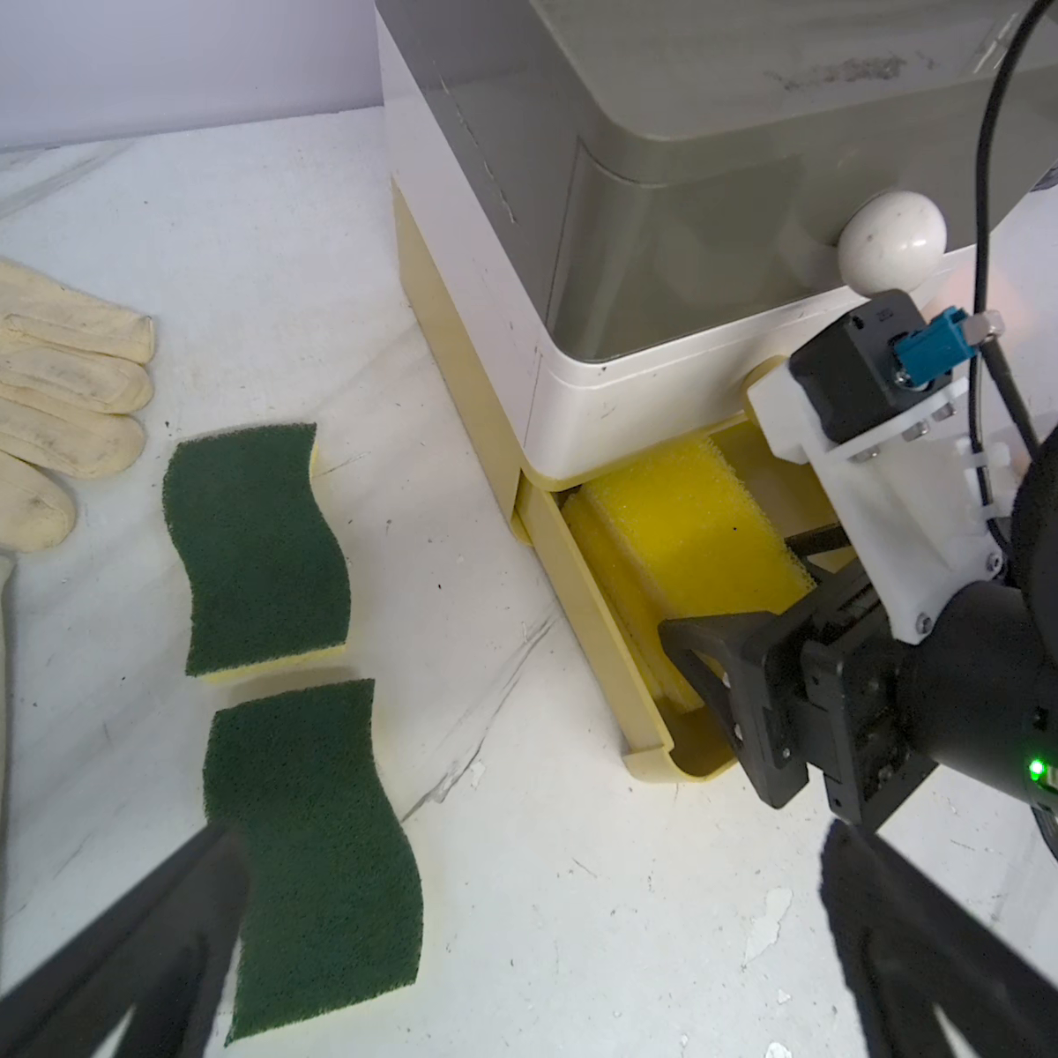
Q: How big is the green scourers along its longest side? (in m)
A: 0.112 m
